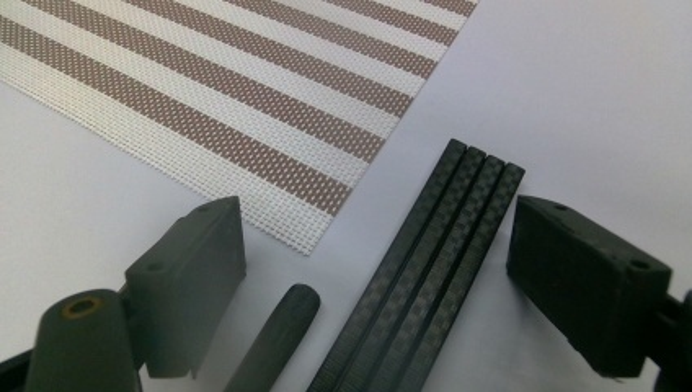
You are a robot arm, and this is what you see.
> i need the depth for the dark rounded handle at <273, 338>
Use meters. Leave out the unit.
0.088
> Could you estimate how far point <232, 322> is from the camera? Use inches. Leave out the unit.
3.7
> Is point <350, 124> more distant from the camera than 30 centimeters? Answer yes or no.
no
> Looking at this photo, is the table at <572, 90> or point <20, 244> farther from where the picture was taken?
table at <572, 90>
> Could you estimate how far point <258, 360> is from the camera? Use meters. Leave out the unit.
0.086
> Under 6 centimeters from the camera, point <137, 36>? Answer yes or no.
no
